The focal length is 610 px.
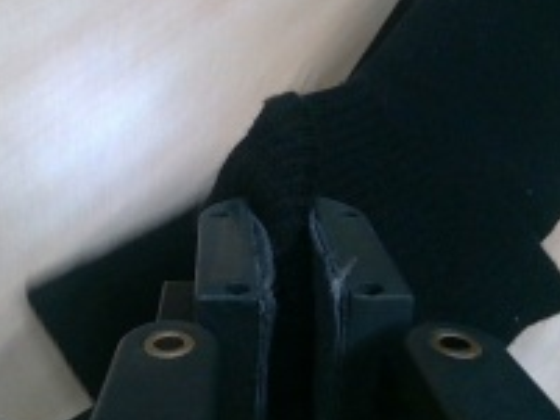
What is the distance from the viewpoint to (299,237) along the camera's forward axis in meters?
0.10

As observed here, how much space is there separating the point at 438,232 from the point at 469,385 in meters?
0.09

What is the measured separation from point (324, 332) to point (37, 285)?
3.92 inches

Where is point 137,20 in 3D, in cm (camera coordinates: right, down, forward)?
(-5.0, -6.7, 21.1)

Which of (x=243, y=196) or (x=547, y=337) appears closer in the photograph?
(x=243, y=196)

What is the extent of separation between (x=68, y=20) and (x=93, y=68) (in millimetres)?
21

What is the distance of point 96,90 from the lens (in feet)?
0.63

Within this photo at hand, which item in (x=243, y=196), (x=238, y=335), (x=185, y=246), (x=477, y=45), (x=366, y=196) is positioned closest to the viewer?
(x=238, y=335)

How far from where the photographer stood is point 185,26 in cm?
21.8

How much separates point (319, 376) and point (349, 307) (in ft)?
0.04

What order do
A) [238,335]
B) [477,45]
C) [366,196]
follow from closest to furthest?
[238,335], [366,196], [477,45]

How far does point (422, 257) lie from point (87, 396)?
0.294ft

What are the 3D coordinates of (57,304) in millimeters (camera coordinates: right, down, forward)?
(-57, 24, 150)

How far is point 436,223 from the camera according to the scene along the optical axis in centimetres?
15.4

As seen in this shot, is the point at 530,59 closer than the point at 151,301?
No

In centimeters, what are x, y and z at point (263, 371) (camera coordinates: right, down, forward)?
(-0.2, 2.2, 8.3)

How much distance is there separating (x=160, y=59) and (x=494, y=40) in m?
0.11

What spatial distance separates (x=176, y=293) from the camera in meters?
0.09

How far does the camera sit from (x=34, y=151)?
173 mm

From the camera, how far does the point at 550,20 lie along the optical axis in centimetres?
20.7

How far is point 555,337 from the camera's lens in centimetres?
20.7

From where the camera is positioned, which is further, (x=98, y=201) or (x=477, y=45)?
(x=477, y=45)

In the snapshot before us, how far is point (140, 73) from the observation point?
0.20 m
